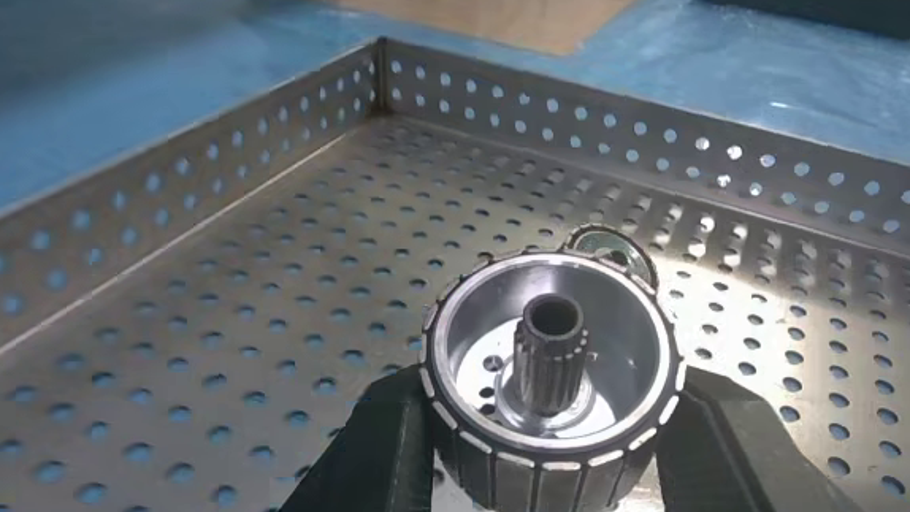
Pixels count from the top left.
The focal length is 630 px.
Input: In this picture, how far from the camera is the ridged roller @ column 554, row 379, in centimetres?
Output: 8.5 centimetres
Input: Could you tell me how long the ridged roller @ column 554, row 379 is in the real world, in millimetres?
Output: 18 millimetres
